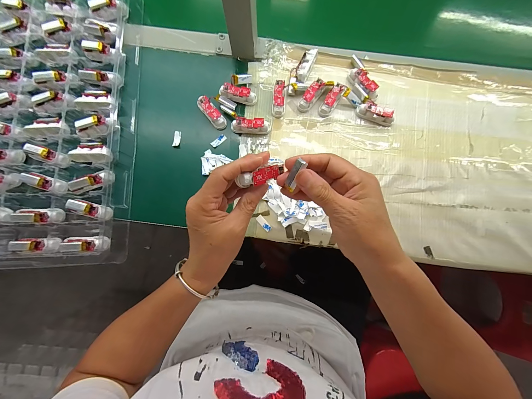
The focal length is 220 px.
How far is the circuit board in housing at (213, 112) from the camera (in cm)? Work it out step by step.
Edges: (198, 97), (224, 129)
Real size ≈ 6.6 cm
Size in the image = √((224 - 198)² + (129 - 97)²) = 41 px
Depth = focal length × real size / size in the image = 220 × 6.6 / 41 = 35.4 cm
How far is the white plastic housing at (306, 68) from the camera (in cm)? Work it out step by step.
Edges: (314, 48), (299, 82)
Real size ≈ 6.1 cm
Size in the image = √((314 - 299)² + (82 - 48)²) = 37 px
Depth = focal length × real size / size in the image = 220 × 6.1 / 37 = 36.3 cm
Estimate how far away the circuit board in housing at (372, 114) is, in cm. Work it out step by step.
Edges: (356, 107), (394, 120)
Real size ≈ 6.3 cm
Size in the image = √((394 - 356)² + (120 - 107)²) = 40 px
Depth = focal length × real size / size in the image = 220 × 6.3 / 40 = 34.6 cm
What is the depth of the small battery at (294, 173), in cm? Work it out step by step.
Edges: (303, 160), (287, 190)
Real size ≈ 3.4 cm
Size in the image = √((303 - 287)² + (190 - 160)²) = 34 px
Depth = focal length × real size / size in the image = 220 × 3.4 / 34 = 22.0 cm
